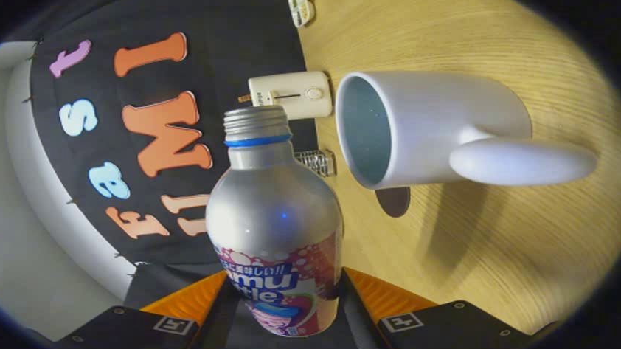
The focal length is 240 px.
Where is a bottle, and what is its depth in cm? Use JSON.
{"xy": [272, 209], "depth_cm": 9.4}
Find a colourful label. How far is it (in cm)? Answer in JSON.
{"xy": [285, 281], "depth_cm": 10.3}
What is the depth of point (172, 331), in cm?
6.6
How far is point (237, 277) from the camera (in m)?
0.109
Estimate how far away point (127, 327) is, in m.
0.062
